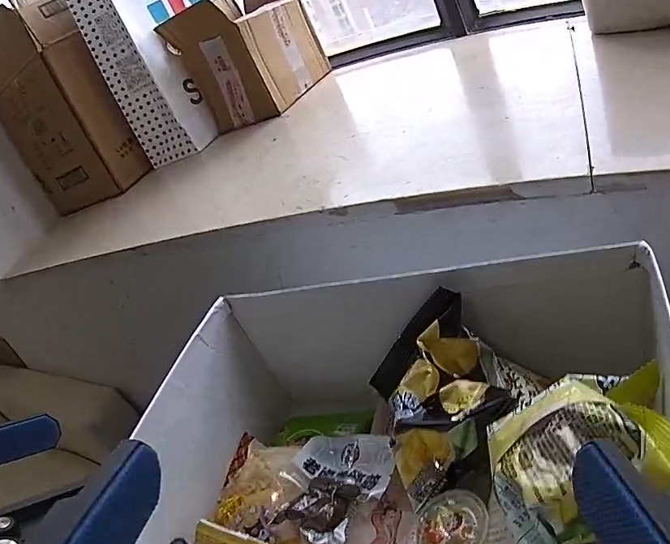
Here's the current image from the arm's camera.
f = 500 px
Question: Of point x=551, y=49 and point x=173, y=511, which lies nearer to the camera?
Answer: Point x=173, y=511

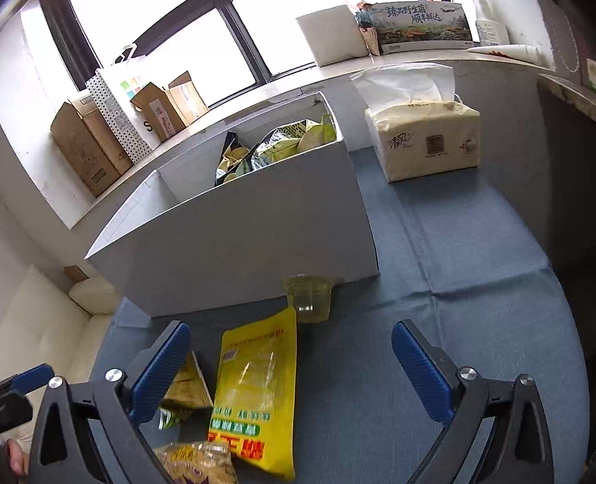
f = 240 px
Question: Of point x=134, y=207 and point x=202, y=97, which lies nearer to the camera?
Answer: Point x=134, y=207

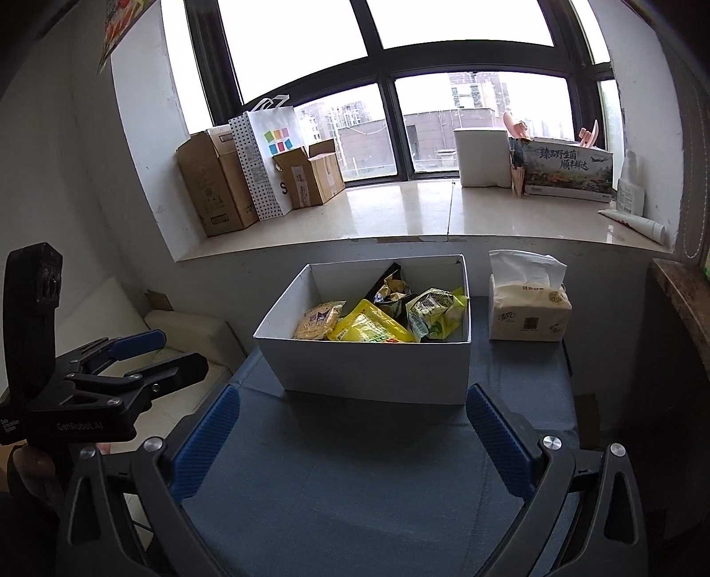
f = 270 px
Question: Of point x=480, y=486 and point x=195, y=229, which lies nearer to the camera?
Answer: Point x=480, y=486

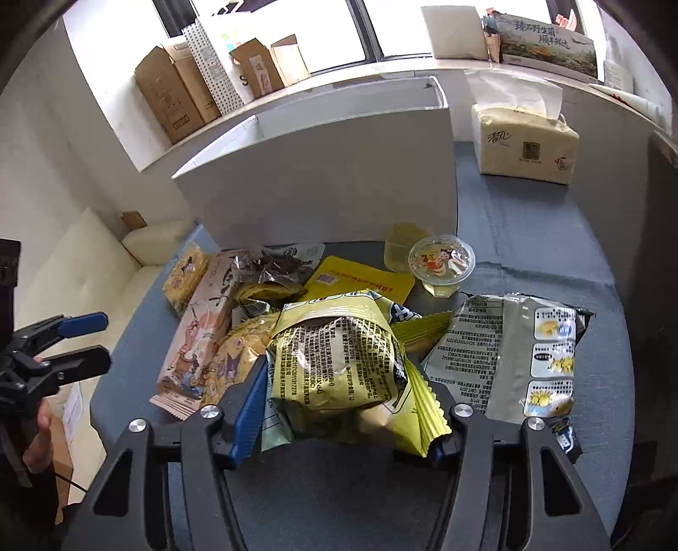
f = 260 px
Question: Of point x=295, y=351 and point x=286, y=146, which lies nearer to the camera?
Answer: Point x=295, y=351

